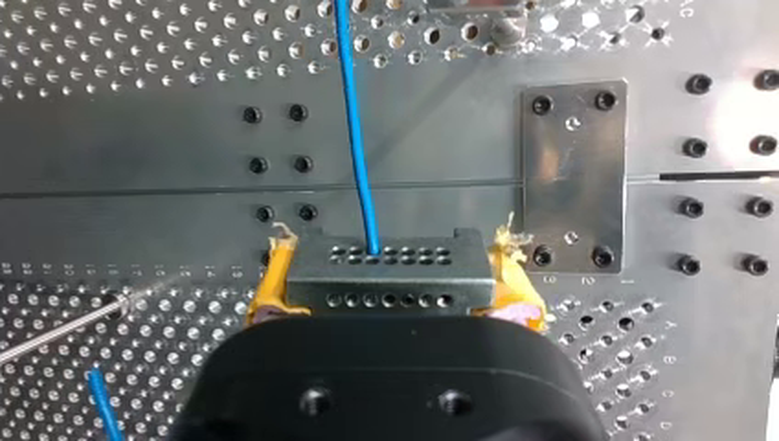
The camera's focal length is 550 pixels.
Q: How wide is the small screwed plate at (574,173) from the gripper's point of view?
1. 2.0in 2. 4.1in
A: 1
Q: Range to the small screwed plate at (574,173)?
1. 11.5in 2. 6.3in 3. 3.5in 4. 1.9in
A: 1
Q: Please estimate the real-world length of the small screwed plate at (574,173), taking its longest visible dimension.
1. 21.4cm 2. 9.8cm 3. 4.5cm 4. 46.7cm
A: 2
